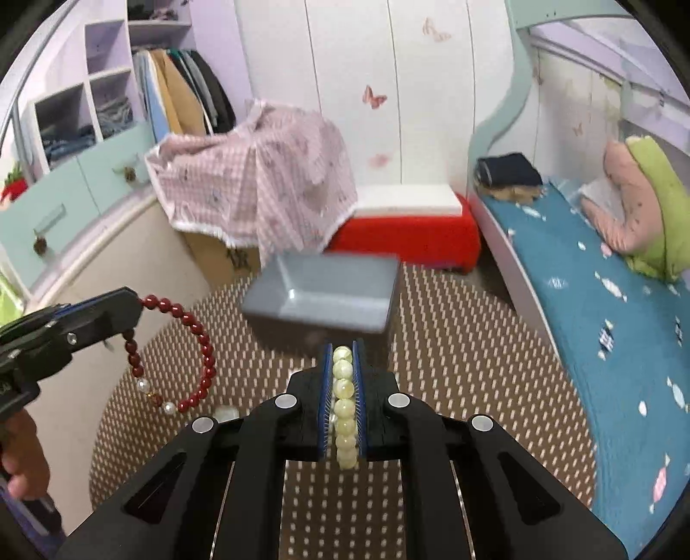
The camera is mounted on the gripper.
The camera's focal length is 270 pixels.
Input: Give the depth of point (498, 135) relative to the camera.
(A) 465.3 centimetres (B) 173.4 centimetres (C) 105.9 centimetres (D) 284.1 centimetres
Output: (C)
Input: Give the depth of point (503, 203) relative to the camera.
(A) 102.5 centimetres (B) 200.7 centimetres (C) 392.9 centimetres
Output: (A)
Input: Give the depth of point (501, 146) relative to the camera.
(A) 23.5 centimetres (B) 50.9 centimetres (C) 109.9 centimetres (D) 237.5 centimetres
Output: (C)
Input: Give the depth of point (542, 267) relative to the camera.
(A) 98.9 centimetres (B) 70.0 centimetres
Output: (B)
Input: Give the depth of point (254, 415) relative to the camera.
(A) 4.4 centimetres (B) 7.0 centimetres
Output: (B)
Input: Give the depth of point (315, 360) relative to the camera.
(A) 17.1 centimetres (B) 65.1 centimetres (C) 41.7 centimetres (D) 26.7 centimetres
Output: (D)
